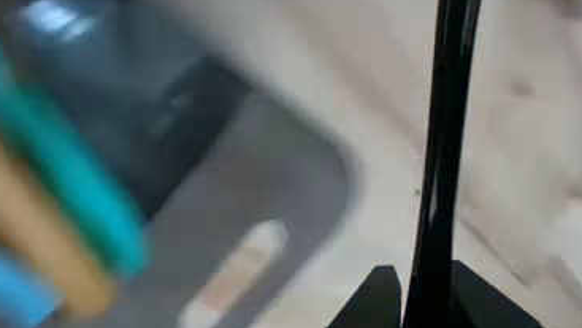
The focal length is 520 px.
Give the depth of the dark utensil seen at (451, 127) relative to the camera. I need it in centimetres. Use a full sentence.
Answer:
Relative to the camera, the dark utensil seen at (451, 127) sits at a depth of 8.0cm.
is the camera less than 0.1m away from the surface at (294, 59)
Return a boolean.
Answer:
False
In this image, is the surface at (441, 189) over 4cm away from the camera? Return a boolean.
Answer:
True
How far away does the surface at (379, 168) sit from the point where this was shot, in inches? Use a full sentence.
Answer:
The surface at (379, 168) lies at roughly 11.2in from the camera.
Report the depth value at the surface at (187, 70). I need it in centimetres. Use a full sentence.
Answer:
From the viewpoint of this photo, the surface at (187, 70) is 21.6cm away.
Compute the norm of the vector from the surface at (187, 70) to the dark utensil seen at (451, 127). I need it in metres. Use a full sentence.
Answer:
The distance of the surface at (187, 70) from the dark utensil seen at (451, 127) is about 0.154m.
